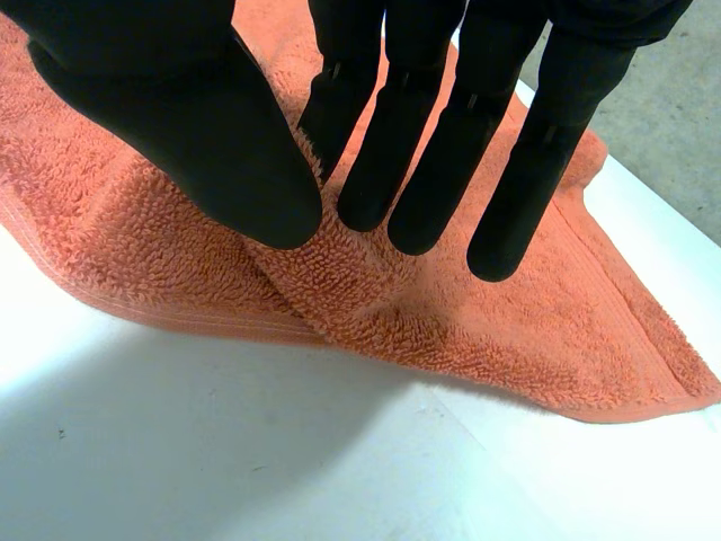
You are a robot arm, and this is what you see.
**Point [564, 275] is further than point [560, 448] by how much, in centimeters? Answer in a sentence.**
Relative to point [560, 448], point [564, 275] is further back by 9.2 centimetres.

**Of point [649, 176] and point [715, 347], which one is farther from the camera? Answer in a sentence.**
Between point [715, 347] and point [649, 176], the greater distance from the camera belongs to point [649, 176].

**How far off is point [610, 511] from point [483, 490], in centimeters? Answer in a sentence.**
The real-world distance between point [483, 490] and point [610, 511] is approximately 6.1 centimetres.

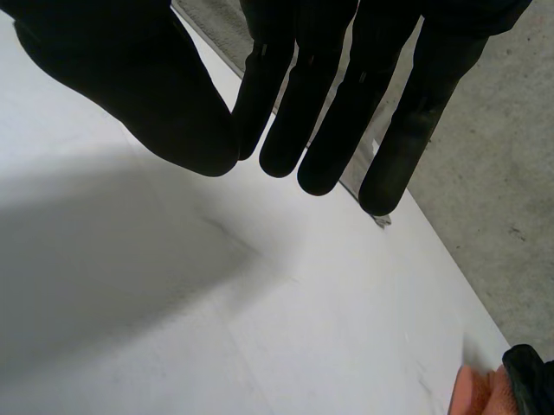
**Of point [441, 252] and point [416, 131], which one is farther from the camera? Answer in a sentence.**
Between point [416, 131] and point [441, 252], the greater distance from the camera belongs to point [441, 252].

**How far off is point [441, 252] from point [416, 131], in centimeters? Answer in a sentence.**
The real-world distance between point [416, 131] and point [441, 252] is approximately 51.8 centimetres.

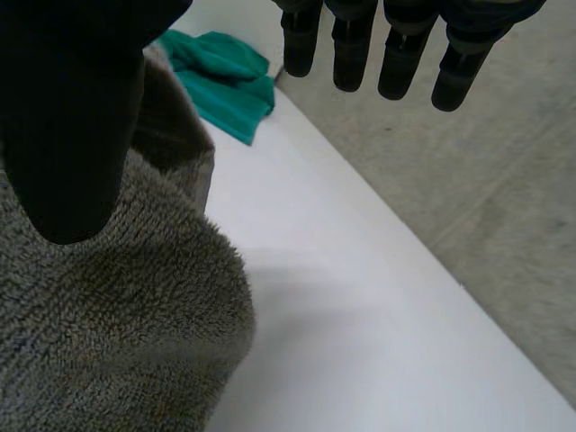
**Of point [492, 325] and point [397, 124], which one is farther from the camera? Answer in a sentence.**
Between point [397, 124] and point [492, 325], the greater distance from the camera belongs to point [397, 124].

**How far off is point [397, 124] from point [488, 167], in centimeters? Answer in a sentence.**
The real-world distance between point [488, 167] and point [397, 124] is approximately 18.1 centimetres.

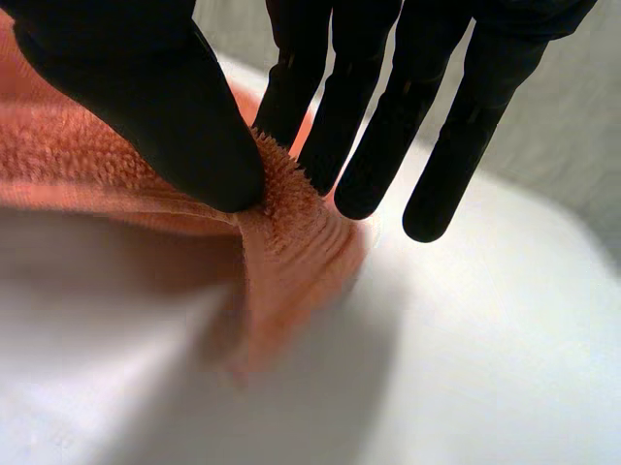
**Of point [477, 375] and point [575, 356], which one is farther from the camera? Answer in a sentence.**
Between point [575, 356] and point [477, 375], the greater distance from the camera belongs to point [575, 356].

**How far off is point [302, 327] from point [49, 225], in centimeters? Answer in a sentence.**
The real-world distance between point [49, 225] and point [302, 327] is approximately 14.0 centimetres.

